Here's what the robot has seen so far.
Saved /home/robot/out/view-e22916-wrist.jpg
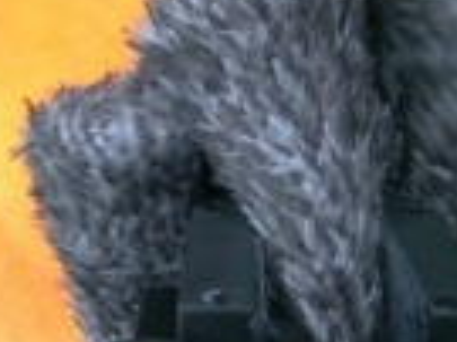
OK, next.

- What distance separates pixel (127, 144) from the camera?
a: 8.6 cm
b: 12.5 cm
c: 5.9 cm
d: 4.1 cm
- a
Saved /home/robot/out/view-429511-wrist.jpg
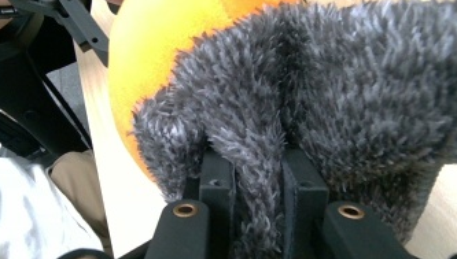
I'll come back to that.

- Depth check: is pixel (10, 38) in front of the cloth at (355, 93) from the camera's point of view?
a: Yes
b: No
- b
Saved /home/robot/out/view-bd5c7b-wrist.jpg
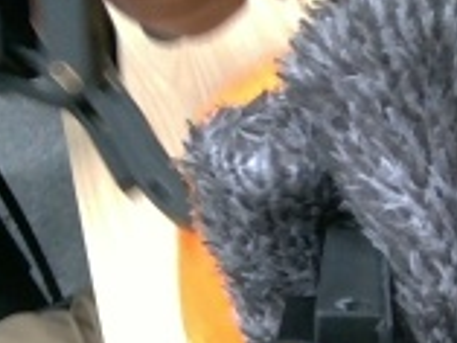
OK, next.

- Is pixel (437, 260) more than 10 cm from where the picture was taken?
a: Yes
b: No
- b
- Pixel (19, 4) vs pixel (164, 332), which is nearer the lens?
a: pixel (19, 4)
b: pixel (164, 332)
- a
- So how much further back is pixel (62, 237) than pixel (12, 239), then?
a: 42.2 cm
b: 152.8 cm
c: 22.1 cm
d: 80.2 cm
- d
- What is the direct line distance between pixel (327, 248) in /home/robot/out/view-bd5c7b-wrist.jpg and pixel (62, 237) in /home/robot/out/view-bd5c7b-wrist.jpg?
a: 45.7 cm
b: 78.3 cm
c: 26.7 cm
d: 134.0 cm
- d
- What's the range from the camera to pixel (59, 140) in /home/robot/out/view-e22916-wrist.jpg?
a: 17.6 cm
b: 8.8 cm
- b
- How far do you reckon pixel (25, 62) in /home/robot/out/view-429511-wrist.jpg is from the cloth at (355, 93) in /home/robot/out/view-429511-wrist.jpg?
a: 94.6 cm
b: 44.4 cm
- b
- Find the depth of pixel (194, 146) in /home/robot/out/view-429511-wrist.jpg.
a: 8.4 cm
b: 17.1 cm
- a
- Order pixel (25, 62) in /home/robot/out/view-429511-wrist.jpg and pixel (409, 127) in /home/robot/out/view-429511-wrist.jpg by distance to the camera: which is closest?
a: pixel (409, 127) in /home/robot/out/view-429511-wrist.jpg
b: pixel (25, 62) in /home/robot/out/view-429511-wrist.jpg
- a
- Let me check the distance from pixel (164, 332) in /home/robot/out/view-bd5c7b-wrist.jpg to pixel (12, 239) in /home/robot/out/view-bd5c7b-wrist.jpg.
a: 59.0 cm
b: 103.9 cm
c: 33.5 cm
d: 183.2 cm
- c
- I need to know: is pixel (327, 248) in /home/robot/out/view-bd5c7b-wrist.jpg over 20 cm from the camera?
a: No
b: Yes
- a
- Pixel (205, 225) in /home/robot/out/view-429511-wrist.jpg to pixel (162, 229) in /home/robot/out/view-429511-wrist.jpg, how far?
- 0.9 cm
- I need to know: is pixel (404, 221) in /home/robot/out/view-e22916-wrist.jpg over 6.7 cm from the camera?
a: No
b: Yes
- b
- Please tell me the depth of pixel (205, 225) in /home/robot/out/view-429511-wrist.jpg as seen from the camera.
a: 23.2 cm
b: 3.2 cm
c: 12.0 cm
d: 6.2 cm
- d
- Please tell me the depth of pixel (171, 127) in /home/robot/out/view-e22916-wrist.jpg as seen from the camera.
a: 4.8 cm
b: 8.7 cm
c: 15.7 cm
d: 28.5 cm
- b
